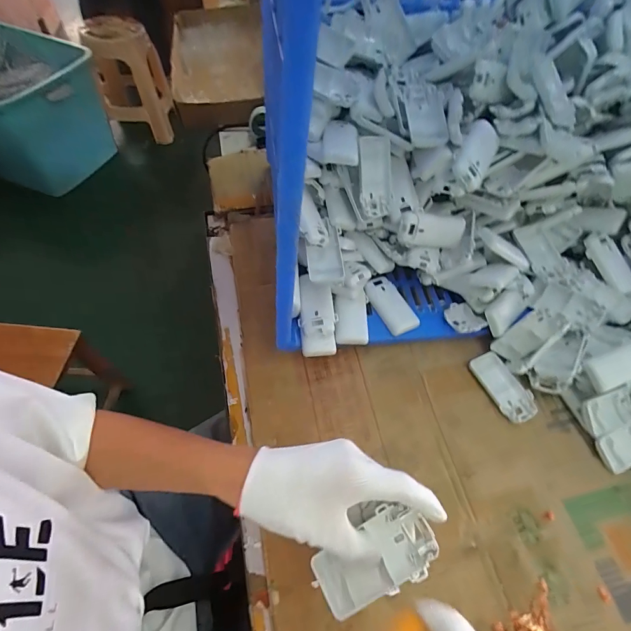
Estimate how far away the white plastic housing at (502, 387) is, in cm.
49.4
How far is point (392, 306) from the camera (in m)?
0.508
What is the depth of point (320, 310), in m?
0.470
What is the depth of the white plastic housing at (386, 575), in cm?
27.7
